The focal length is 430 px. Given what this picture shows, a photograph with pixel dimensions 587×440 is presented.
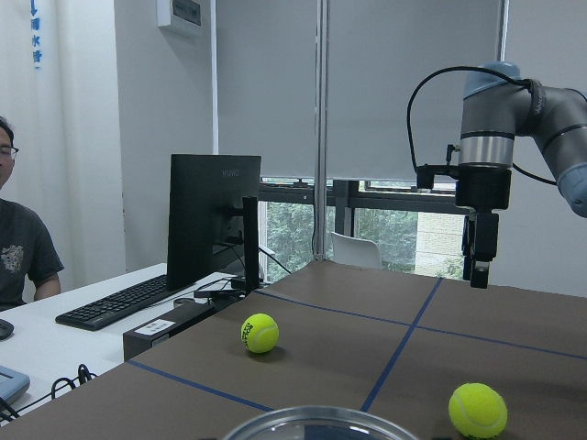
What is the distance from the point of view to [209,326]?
870 mm

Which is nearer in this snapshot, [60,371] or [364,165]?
[60,371]

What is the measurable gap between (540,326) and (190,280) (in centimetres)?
79.3

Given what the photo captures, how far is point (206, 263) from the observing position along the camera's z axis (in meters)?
1.12

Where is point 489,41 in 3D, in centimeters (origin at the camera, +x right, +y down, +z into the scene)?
(101.3, -93.4, 219.8)

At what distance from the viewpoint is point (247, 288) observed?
121.4 cm

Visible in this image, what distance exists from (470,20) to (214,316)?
6.942 ft

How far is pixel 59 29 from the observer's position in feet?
7.36

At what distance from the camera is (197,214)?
104.5cm

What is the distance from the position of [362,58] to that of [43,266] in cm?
196.3

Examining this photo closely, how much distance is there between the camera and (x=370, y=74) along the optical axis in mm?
2480

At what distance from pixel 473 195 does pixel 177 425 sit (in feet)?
1.68

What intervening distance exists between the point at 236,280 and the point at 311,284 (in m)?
0.33

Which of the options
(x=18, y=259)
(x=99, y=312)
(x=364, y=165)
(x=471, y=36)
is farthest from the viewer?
(x=364, y=165)

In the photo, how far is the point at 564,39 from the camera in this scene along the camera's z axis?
1.99 m

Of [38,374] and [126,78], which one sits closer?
[38,374]

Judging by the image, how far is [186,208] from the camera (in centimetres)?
99.7

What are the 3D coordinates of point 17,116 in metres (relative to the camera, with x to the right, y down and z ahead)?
(-1.543, -0.588, 2.374)

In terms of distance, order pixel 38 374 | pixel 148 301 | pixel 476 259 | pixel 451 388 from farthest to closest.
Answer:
1. pixel 148 301
2. pixel 38 374
3. pixel 451 388
4. pixel 476 259

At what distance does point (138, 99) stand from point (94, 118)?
0.826 feet

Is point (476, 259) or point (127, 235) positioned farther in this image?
point (127, 235)

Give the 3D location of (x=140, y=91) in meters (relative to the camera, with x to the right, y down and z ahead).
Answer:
(-0.834, -0.714, 2.323)

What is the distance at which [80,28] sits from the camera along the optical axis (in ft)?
7.28
